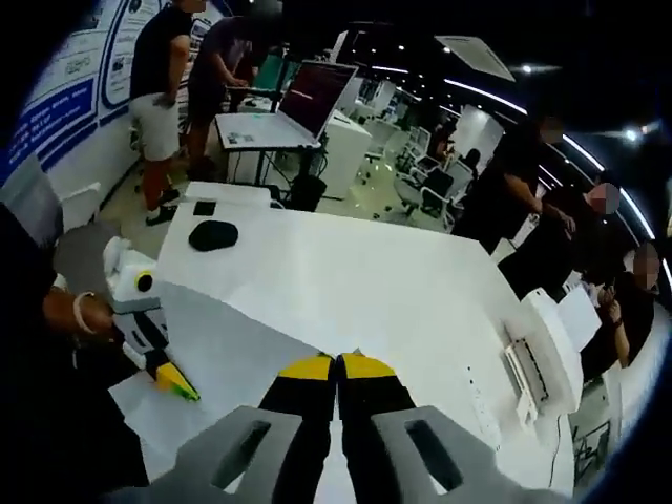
Which is at less depth: pixel <170, 360> or pixel <197, 232>?
=> pixel <170, 360>
Compute the depth of pixel <266, 246> in camera coordinates. In meters, please. Digits only.
=> 0.436
What's the length of the vector from pixel <170, 360> to pixel <166, 202>? In meters, please. Digits only.
=> 1.740
For this photo, is pixel <469, 421> or pixel <166, 202> closer to the camera?
=> pixel <469, 421>
Give an estimate of the distance between pixel <197, 232> and pixel <245, 253>. In meters, please. Digits only.
=> 0.105
